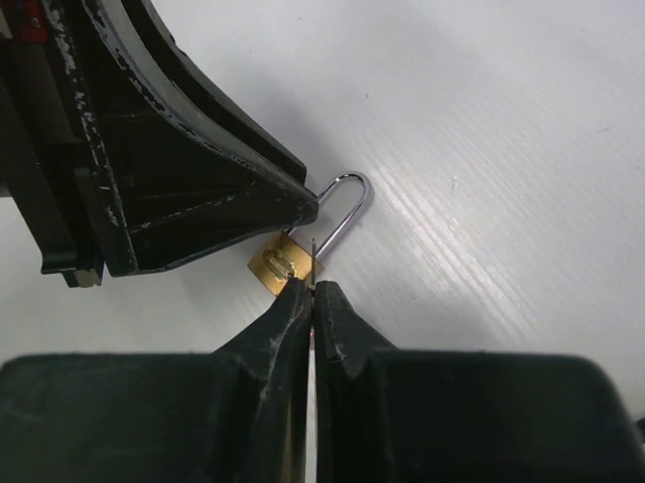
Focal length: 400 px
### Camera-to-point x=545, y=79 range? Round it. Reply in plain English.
From where the picture was taken, point x=545, y=79 is about 7 in away.

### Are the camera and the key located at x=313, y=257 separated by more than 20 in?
no

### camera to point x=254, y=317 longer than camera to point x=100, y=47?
yes

